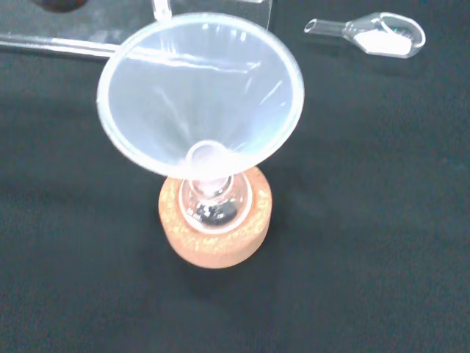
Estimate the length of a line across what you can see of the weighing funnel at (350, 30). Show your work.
Actual size ≈ 10.8 cm
Opposite edges: (306, 25), (425, 39)
Size in pixels = √((425 − 306)² + (39 − 25)²) = 120 px
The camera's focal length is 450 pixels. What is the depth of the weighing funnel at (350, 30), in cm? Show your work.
Depth = focal length × actual size ÷ size in pixels = 450 × 10.8 ÷ 120 = 40.5 cm
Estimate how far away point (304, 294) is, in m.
0.310
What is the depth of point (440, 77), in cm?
40.1
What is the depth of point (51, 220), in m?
0.338
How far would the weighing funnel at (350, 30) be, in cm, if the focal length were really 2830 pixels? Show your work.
Depth = focal length × actual size ÷ size in pixels = 2830 × 10.8 ÷ 120 = 254.7 cm
